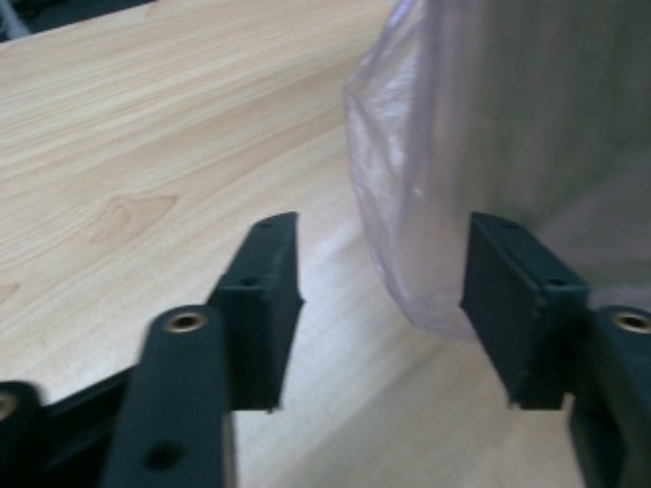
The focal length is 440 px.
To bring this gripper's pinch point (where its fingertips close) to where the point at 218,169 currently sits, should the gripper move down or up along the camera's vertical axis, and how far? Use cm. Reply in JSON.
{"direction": "up", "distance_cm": 4.2}

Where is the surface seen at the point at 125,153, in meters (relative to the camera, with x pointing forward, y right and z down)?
(0.216, -0.095, -0.043)

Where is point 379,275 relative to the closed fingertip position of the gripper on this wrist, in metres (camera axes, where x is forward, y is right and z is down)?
(0.058, 0.005, 0.005)

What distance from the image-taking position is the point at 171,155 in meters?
0.214

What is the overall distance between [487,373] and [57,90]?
0.258m

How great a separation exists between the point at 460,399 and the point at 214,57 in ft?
0.772

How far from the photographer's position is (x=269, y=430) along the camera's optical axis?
13.6 cm

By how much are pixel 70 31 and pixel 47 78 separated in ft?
0.175

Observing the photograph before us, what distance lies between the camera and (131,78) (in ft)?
0.838

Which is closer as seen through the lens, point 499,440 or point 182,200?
point 499,440

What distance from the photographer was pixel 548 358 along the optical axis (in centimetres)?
7.3

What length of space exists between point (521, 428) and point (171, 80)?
24.2 cm

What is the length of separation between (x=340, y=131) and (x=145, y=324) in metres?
0.130

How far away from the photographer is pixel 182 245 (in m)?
0.181

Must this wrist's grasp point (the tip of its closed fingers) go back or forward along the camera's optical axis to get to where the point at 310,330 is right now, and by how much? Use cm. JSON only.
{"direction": "forward", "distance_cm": 4.4}

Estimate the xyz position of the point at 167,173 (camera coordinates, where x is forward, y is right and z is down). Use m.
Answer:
(0.206, -0.072, -0.032)

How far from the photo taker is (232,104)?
0.786ft

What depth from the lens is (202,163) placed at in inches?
8.30

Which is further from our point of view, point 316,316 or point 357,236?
point 357,236

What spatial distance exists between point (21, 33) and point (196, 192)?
5.521 feet

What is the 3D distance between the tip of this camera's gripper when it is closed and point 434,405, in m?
0.055

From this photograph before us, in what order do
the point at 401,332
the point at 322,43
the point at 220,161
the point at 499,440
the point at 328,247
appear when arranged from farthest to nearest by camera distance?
the point at 322,43
the point at 220,161
the point at 328,247
the point at 401,332
the point at 499,440

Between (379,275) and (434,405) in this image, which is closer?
(434,405)

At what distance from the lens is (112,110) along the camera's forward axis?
236 millimetres

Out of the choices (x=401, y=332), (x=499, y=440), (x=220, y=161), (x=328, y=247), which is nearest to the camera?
(x=499, y=440)

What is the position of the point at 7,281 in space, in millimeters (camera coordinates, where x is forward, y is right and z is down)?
(170, -118, 14)

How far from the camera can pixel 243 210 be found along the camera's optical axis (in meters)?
0.192
